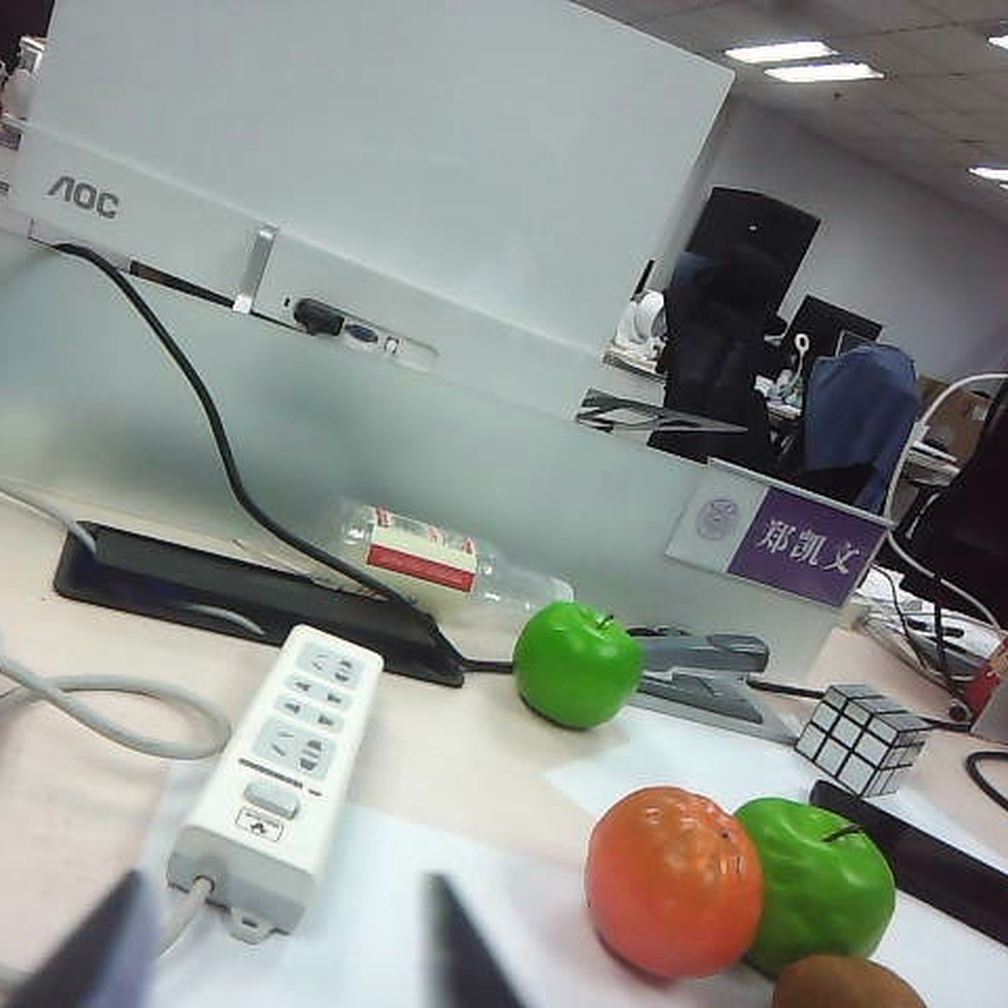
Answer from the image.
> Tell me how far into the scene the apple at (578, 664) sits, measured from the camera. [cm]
59.3 centimeters
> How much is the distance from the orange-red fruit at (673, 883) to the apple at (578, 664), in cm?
20.5 centimeters
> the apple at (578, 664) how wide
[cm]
7.9 centimeters
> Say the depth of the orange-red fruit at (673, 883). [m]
0.396 meters
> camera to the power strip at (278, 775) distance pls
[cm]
40.2 centimeters
